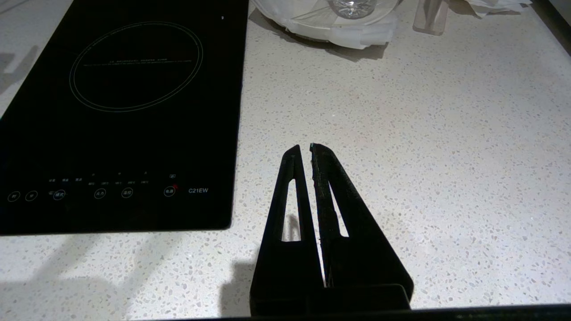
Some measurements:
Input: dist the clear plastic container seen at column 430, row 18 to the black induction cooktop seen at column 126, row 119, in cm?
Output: 44.3 cm
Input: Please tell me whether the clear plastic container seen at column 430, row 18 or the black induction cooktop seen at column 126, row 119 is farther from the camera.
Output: The clear plastic container
